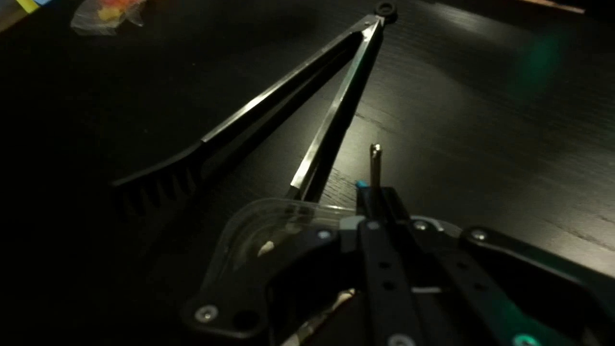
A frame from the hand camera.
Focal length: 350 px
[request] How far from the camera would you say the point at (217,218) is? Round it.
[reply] About 28 centimetres.
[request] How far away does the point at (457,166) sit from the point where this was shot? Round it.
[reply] 27 centimetres, roughly.
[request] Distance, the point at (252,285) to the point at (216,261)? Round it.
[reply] Just about 17 centimetres.
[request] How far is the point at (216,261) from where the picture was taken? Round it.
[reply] About 26 centimetres.
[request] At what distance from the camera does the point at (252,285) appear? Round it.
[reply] Around 10 centimetres.
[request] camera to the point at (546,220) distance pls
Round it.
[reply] I'd estimate 24 centimetres.
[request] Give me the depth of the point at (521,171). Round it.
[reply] Close to 26 centimetres.
